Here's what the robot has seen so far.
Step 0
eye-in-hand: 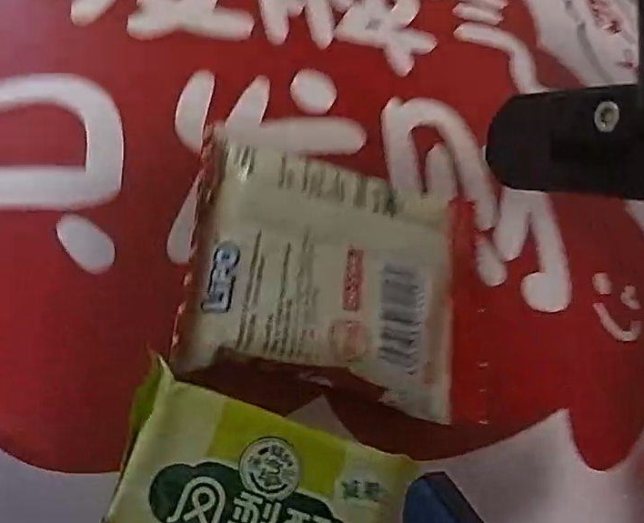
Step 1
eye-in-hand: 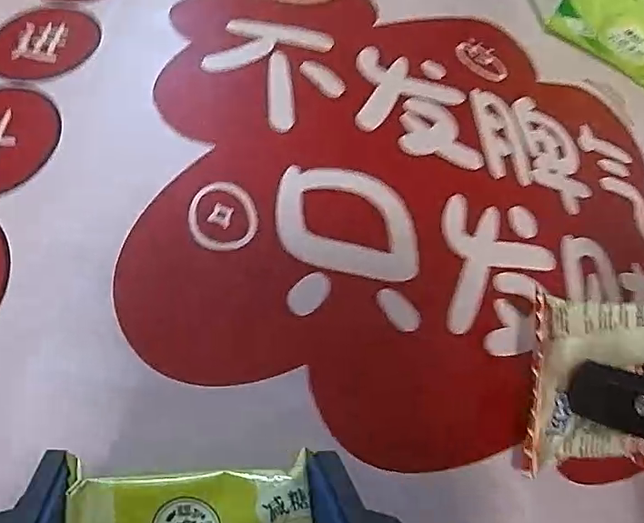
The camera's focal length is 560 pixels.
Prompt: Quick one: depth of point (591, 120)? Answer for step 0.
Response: Point (591, 120) has a depth from the camera of 88 mm.

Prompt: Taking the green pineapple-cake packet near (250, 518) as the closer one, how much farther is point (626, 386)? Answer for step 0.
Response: The range offset of point (626, 386) beyond the green pineapple-cake packet near (250, 518) is 72 mm.

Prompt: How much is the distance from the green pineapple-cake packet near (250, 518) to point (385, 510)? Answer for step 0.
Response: The distance separating the green pineapple-cake packet near (250, 518) and point (385, 510) is roughly 31 mm.

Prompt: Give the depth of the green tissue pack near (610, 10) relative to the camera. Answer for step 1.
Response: The distance between the lens and the green tissue pack near (610, 10) is 357 mm.

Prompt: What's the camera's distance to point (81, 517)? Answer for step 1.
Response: Point (81, 517) appears at a camera distance of 94 mm.

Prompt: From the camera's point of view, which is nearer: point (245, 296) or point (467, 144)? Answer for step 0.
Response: Of point (245, 296) and point (467, 144), the shallower in depth is point (245, 296).

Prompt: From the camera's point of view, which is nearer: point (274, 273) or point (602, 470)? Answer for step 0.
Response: Of point (274, 273) and point (602, 470), the camera is closer to point (274, 273).

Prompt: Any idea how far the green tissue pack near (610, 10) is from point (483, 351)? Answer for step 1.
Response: Between the green tissue pack near (610, 10) and point (483, 351), the distance is 316 mm.

